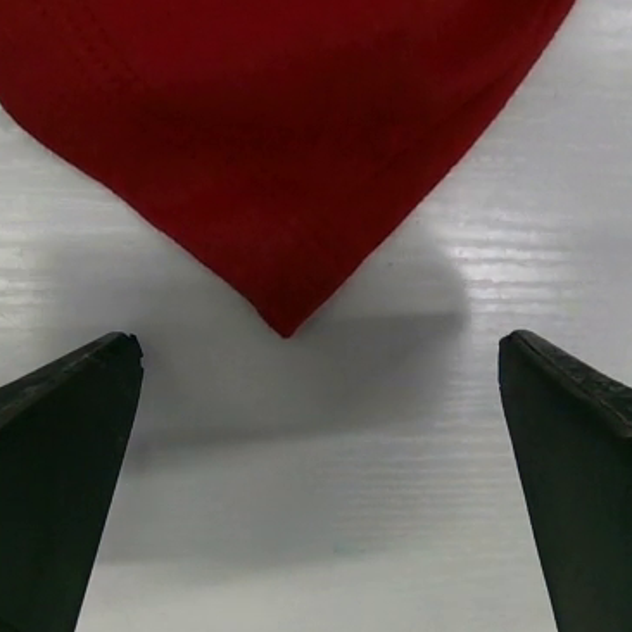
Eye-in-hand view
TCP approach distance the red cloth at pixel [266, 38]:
0.04 m
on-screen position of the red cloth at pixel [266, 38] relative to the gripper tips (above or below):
above
